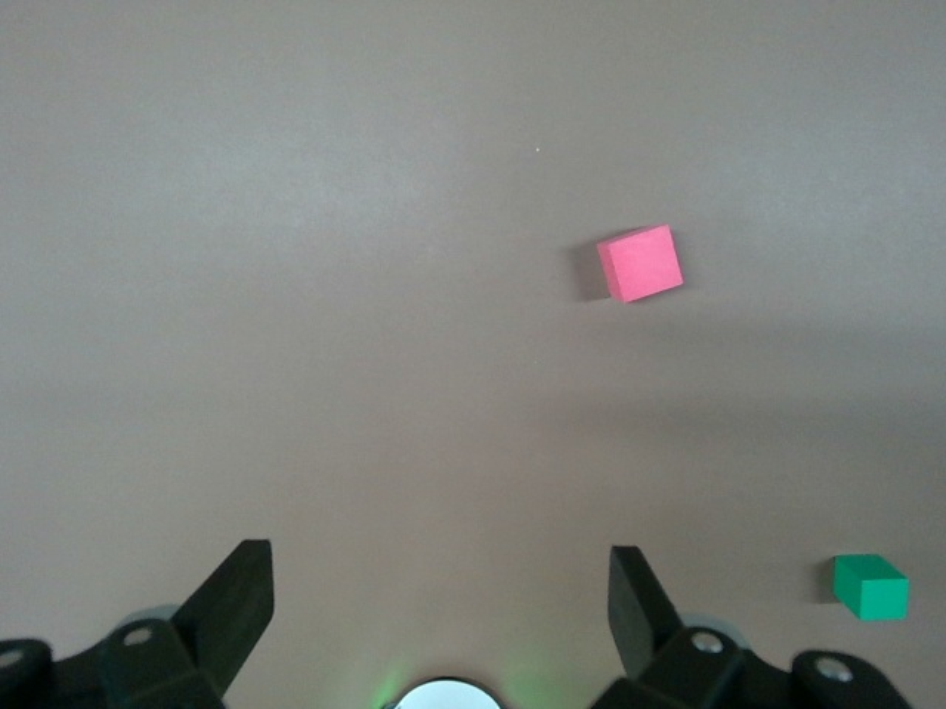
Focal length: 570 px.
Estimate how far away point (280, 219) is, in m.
0.605
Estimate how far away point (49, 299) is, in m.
0.630
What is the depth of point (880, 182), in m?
0.579
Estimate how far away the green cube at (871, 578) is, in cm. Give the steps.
True size: about 7.2 cm
Opposite edges: (871, 554), (871, 619)
Size in pixels = 619 - 554 = 65 px
Distance from the camera = focal length * true size / size in pixels = 570 * 7.2 / 65 = 63.1 cm
